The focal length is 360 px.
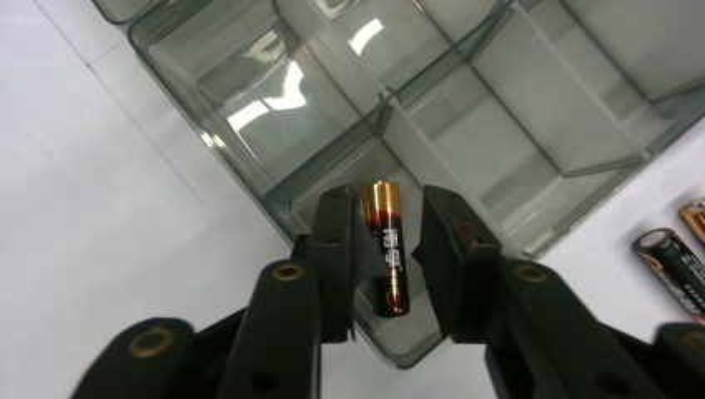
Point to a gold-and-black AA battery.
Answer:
(388, 246)

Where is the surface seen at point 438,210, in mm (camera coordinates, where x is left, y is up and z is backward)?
(-22, -3, -94)

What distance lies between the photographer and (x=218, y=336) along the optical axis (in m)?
0.069

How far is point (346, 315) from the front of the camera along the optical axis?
0.079 metres

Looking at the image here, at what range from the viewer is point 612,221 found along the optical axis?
198 millimetres

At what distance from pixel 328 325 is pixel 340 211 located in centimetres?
3.1

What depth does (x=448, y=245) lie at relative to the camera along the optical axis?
0.084 m

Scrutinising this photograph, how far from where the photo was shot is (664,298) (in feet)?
0.621

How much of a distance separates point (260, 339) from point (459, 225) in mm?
52

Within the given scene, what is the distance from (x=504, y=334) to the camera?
7.1 centimetres

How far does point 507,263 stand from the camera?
7.6 centimetres

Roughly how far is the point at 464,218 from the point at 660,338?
0.042m

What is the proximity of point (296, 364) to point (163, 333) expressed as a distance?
2.4cm

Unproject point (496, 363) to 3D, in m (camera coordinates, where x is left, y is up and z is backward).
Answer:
(-0.029, -0.033, -0.073)

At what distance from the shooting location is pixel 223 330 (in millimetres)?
70
